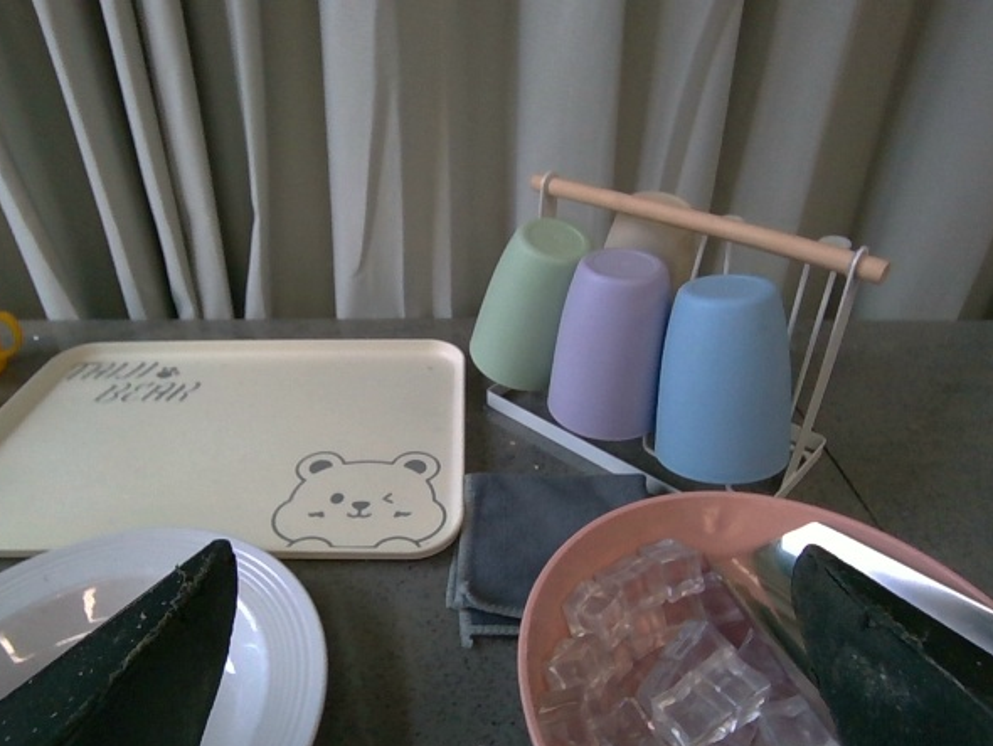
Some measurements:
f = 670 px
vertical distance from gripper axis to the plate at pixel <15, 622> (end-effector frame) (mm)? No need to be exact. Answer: 211 down
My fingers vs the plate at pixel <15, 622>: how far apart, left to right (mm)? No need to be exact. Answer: 251 left
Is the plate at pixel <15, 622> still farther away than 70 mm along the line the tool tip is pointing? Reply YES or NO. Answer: YES.
